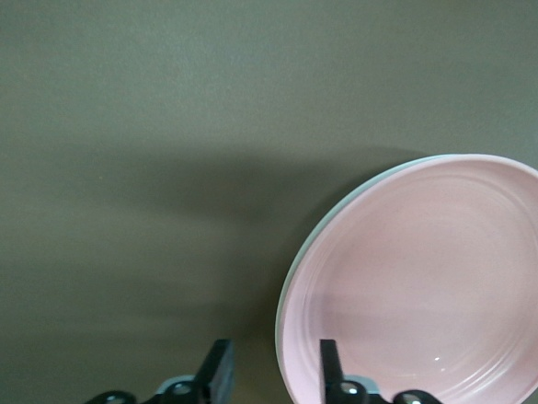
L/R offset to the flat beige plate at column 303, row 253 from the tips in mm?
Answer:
right by 13 mm
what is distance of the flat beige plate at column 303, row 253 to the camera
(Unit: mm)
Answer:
197 mm
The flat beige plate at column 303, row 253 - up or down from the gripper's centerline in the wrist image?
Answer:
up
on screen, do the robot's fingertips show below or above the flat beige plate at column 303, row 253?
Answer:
below
